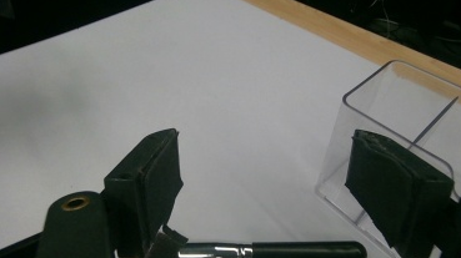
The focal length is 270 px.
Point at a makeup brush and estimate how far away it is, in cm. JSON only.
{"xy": [173, 253], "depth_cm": 18.8}
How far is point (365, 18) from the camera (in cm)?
165.7
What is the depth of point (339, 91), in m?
0.312
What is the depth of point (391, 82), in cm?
18.2
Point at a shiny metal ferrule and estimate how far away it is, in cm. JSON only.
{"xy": [198, 253], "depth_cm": 18.5}
